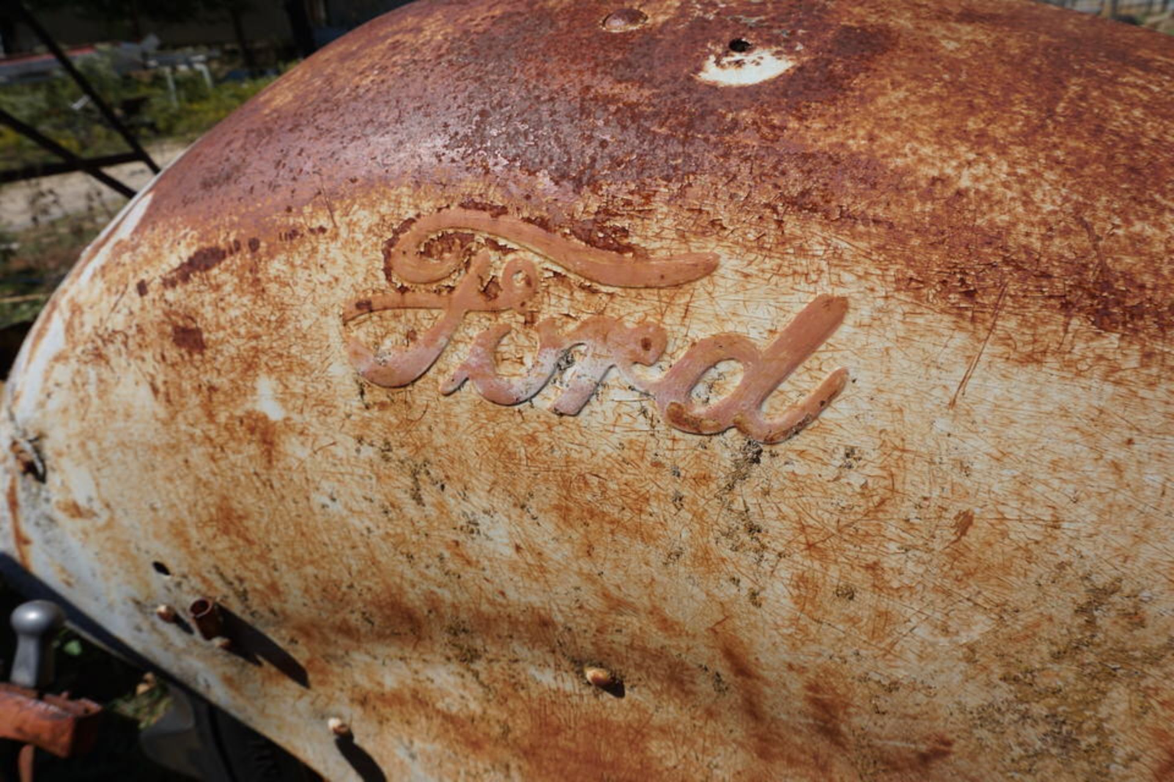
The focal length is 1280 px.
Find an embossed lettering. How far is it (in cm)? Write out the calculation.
Location: (589, 332)
Edge pixels: (353, 300), (843, 381)
Size in the image = sqrt((843 - 353)**2 + (381 - 300)**2) = 497 px
Real size ~ 21.0 cm
Distance from the camera = focal length * real size / size in the image = 1280 * 21.0 / 497 = 54.1 cm
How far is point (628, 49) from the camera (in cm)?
58.0
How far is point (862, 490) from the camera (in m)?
0.52
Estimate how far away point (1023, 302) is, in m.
0.50
